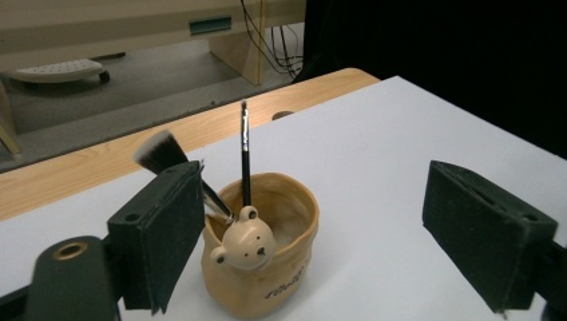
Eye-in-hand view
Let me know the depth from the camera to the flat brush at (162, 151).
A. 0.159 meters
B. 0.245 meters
A
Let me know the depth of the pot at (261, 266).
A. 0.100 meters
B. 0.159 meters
B
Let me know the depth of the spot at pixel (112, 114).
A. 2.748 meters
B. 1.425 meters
B
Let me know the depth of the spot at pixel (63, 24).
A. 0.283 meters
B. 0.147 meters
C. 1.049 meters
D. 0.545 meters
C
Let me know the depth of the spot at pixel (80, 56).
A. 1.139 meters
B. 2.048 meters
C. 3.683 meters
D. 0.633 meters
A
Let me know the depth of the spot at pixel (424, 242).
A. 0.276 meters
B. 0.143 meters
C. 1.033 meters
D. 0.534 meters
A
